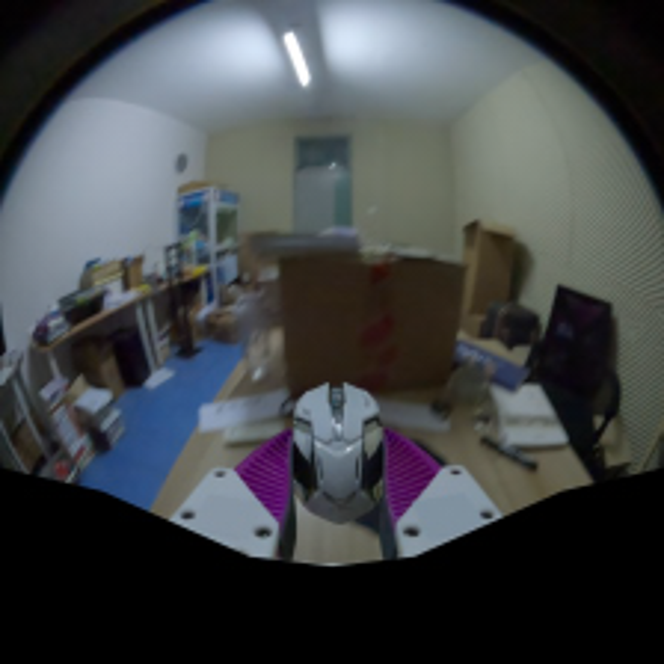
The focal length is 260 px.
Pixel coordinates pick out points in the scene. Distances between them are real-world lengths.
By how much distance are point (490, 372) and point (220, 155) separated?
4.527 meters

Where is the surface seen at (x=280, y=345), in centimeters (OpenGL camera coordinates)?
(-17.9, -4.8, -87.6)

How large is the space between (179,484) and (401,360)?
0.530m

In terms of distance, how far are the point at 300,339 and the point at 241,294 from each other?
22.9 centimetres

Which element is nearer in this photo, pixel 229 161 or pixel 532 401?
pixel 532 401

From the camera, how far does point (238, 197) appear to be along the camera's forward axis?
11.183 feet

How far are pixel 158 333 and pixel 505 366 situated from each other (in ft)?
9.288

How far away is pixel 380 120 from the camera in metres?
2.888

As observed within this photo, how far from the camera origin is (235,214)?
344.0 centimetres

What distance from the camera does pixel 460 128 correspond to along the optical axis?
7.944 ft

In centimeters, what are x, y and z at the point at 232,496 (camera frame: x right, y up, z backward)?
(-3.6, -5.9, -7.4)

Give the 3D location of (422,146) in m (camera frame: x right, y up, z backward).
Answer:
(1.363, 2.799, -3.003)

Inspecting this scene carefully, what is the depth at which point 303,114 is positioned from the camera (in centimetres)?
291.1

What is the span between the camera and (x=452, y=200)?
10.703 feet

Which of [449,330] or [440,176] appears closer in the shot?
[449,330]

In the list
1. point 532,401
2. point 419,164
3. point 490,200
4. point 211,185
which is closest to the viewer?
point 532,401

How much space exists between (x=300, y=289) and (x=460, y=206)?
3.622 metres

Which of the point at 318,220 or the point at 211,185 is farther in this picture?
the point at 318,220

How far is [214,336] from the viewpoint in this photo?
8.979 feet

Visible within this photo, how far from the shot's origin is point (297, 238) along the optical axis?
0.527 m

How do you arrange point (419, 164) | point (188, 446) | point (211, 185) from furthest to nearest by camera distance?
point (419, 164) > point (211, 185) > point (188, 446)

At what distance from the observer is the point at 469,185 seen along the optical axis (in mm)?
2632

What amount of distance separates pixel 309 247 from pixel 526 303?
2.085 m
